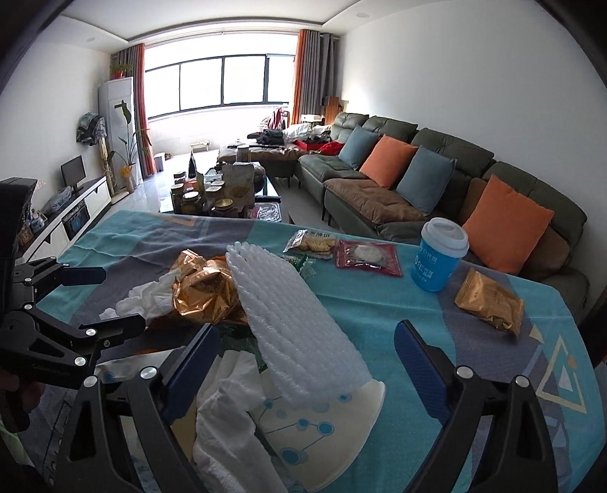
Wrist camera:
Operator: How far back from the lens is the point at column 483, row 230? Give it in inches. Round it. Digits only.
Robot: 33
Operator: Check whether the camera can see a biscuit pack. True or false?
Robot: True
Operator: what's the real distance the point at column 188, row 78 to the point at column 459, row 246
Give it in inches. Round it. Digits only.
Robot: 208
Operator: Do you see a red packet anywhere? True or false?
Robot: True
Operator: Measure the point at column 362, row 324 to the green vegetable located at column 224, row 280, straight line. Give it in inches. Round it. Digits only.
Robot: Green vegetable not found
